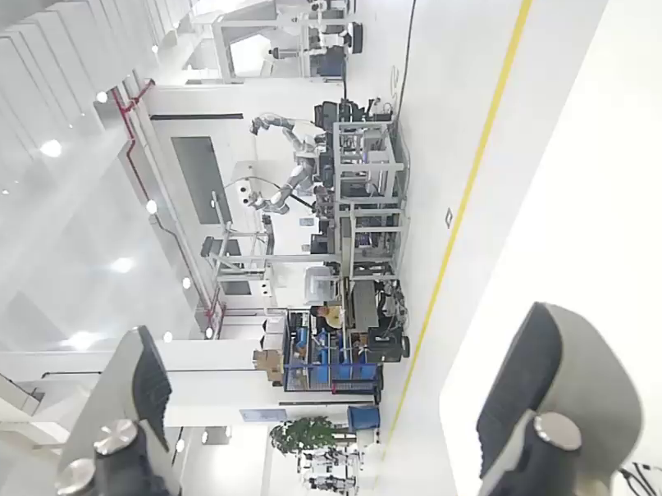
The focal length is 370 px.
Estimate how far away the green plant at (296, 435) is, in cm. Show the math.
True size ~ 107.2 cm
Endpoints: (270, 440), (333, 429)
Apparent size = sqrt((333 - 270)**2 + (440 - 429)**2) = 64 px
Depth = focal length * true size / apparent size = 370 * 107.2 / 64 = 619.8 cm
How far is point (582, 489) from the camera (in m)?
0.075
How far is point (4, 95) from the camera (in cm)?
340.0
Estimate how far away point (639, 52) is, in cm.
30.3
